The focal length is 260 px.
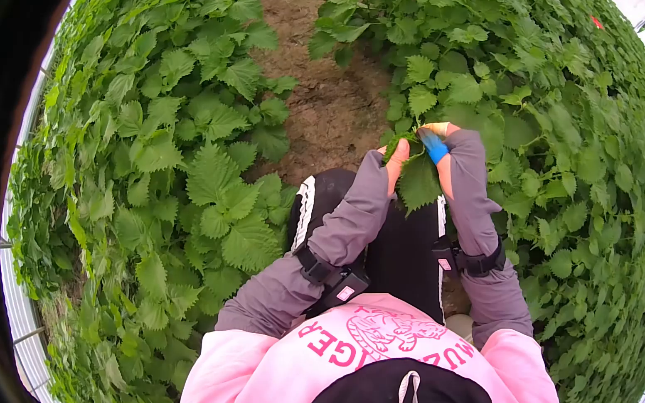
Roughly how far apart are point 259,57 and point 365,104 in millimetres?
459

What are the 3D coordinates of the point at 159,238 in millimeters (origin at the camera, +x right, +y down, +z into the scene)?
(-273, 61, 361)

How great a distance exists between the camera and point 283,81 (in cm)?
66.2

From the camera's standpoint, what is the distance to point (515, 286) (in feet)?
0.898

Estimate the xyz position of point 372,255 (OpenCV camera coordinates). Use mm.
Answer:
(101, 111, 506)

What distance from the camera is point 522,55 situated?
35.8 cm

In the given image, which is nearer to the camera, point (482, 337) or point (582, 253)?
point (482, 337)

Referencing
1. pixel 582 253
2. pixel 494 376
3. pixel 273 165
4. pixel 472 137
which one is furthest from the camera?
pixel 273 165

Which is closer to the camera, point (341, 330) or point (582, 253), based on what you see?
point (341, 330)

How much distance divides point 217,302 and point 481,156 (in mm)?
467

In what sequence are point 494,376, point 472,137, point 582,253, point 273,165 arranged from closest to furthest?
point 494,376 → point 472,137 → point 582,253 → point 273,165

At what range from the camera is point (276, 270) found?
32.1 centimetres

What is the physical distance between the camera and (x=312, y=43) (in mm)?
687

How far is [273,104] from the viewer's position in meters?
0.603

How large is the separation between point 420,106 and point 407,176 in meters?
0.311

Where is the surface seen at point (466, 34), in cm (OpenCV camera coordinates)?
(28.9, -34.8, 38.4)

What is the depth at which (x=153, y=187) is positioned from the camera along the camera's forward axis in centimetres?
39.1

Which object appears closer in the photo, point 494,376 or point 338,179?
point 494,376

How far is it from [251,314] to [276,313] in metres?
0.034

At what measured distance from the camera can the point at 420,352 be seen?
0.217 m

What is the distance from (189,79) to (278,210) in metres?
0.434

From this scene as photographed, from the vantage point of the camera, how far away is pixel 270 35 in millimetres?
528

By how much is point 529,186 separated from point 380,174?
0.329 meters
